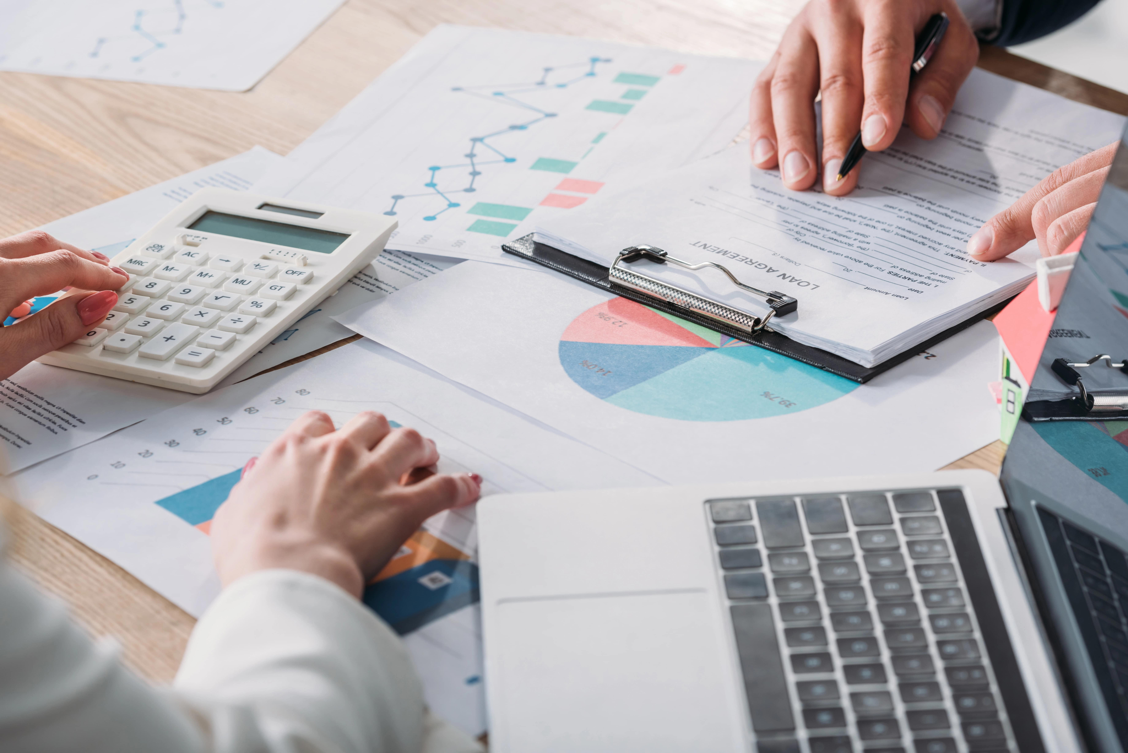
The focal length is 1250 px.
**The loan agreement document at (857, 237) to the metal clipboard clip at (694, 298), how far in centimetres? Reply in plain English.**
As the crow flies, the loan agreement document at (857, 237) to the metal clipboard clip at (694, 298) is 9.1 centimetres.

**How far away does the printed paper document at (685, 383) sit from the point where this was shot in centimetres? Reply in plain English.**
The range from the camera to the printed paper document at (685, 383) is 49.8 centimetres.

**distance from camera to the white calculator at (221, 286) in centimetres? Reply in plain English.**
The white calculator at (221, 286) is at a depth of 53.5 centimetres.

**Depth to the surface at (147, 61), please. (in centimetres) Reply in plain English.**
Seen from the camera, the surface at (147, 61) lies at a depth of 74.2 centimetres.

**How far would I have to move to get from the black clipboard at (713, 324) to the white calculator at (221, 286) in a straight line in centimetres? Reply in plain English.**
The black clipboard at (713, 324) and the white calculator at (221, 286) sit about 21.0 centimetres from each other.

